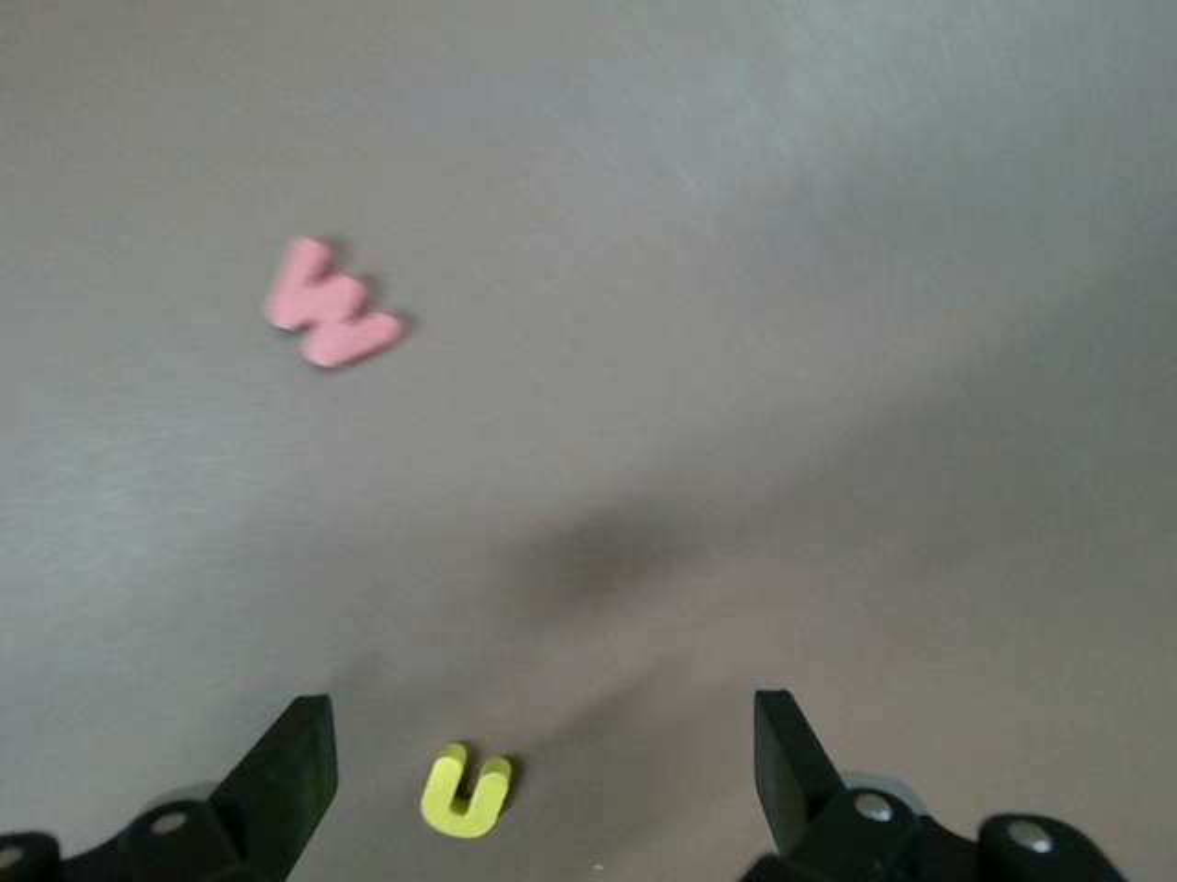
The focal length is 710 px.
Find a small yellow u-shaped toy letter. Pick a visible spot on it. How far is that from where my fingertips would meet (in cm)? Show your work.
Where the fingertips would meet: at (545, 702), depth ≈ 16.4 cm
Small yellow u-shaped toy letter: at (468, 818), depth ≈ 21.4 cm
Forward = object depth - fingertip depth = 21.4 - 16.4 = 5.0 cm
Right of the fingertips ≈ -2.7 cm
Down from the fingertips ≈ 5.4 cm
Distance = sqrt(forward^2 + right^2 + down^2) = sqrt(5.0^2 + (-2.7)^2 + 5.4^2) = 7.8 cm
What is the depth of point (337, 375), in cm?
20.3
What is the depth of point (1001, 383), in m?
0.209
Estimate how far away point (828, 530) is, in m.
0.214
